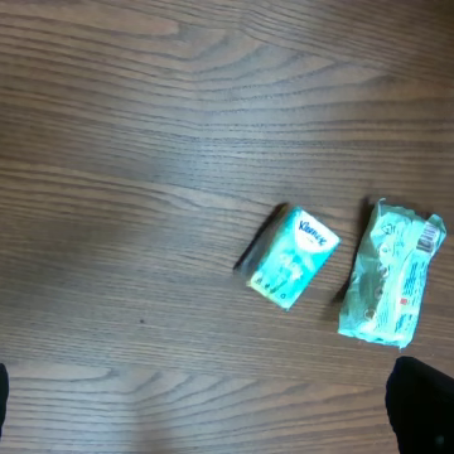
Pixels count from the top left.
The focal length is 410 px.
Query: Is the tool tip left of the black barcode?
Result: yes
Query: How far does the arm still need to advance before the fingertips are even with the black barcode?
Result: In the pointing direction, the distance still to close between the jaws and the black barcode is 237 millimeters.
